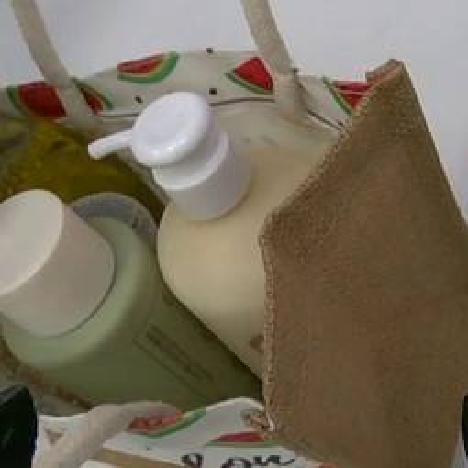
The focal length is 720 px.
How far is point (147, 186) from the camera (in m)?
0.359
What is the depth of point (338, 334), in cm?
25.3
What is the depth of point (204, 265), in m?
0.267
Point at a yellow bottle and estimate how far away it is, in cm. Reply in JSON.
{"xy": [0, 151], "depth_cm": 28.5}
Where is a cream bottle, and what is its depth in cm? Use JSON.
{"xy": [90, 316], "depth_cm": 27.3}
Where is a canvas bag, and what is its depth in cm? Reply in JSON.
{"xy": [377, 274], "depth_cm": 27.6}
